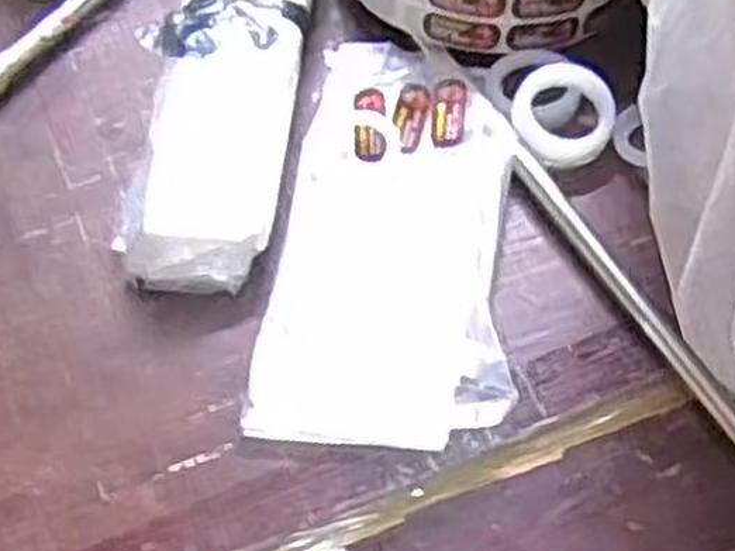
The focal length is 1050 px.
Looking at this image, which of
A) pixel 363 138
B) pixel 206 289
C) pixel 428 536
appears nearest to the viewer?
pixel 428 536

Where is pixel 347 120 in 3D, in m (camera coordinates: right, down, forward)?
(-0.012, -0.090, 0.637)

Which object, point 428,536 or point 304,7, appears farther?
point 304,7

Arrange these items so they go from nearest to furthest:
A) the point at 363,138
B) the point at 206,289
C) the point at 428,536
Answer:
the point at 428,536 → the point at 206,289 → the point at 363,138

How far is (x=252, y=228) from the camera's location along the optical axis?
1.907ft

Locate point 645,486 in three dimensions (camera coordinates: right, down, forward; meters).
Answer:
(0.135, 0.102, 0.498)

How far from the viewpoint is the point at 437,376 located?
534 millimetres

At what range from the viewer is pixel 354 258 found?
22.65 inches

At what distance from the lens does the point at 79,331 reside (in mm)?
565

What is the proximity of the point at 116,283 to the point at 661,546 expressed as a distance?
1.047 feet

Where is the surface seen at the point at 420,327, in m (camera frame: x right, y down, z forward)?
(0.028, 0.028, 0.552)

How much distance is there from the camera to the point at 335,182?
0.612 m

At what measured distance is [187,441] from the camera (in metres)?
0.522

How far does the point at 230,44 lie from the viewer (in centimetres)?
63.2

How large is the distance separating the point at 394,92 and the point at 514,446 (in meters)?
0.238

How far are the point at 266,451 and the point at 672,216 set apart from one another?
0.225 m

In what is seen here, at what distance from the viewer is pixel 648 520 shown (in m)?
0.488

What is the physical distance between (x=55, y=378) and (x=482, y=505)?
0.231 metres

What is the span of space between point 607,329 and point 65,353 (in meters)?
0.286

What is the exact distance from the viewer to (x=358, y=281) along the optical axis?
568 mm

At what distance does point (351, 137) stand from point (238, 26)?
0.305ft

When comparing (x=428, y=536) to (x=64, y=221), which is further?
(x=64, y=221)

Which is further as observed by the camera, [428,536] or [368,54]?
[368,54]
